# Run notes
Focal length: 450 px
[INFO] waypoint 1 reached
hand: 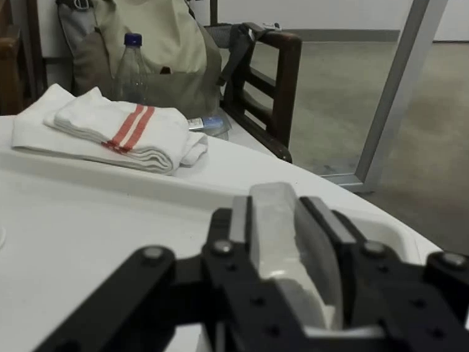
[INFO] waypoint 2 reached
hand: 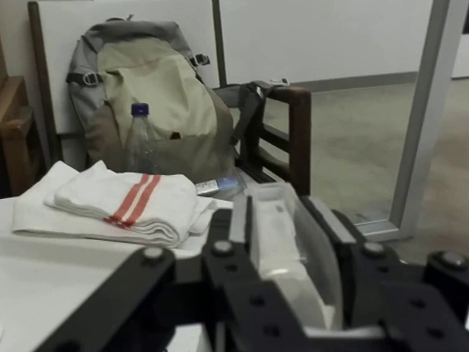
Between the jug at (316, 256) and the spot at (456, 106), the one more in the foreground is the jug at (316, 256).
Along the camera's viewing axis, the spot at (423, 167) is 1.81 m out.
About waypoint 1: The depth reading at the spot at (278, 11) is 2.08 m.
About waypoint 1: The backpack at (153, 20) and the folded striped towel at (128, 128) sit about 0.54 m from each other.
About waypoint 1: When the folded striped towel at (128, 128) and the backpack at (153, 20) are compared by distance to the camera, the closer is the folded striped towel.
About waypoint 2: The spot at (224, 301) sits 0.10 m from the camera.
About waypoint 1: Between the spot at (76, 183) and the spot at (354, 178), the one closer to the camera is the spot at (76, 183).
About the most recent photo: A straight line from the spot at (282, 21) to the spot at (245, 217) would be 2.17 m long.
